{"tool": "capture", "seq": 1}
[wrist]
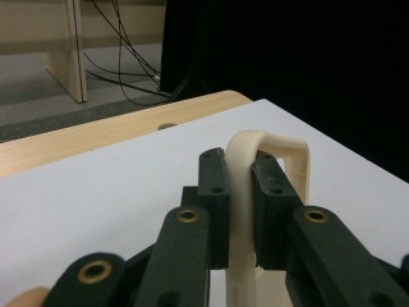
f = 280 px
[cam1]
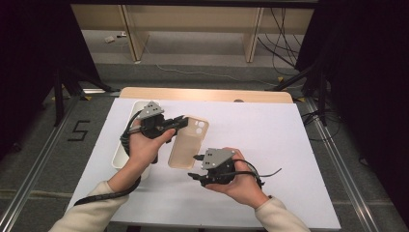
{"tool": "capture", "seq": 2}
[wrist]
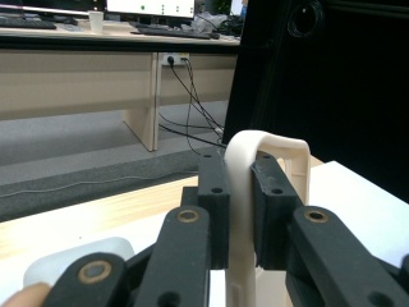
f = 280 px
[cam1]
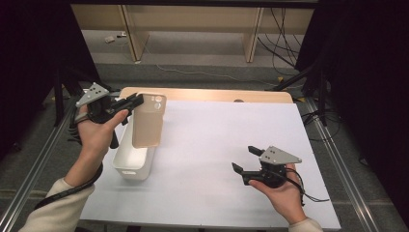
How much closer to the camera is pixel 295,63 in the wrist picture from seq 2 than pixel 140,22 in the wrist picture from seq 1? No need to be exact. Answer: 25 centimetres
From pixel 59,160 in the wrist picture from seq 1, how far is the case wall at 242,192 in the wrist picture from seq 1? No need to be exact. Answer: 34 centimetres
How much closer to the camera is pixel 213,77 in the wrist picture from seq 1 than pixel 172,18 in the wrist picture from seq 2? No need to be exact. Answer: 39 centimetres
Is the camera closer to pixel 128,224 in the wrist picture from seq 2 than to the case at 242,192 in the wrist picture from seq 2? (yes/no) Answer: no
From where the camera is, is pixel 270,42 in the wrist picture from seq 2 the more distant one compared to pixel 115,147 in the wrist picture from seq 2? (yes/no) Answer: no
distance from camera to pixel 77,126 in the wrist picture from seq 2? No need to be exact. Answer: 210 centimetres
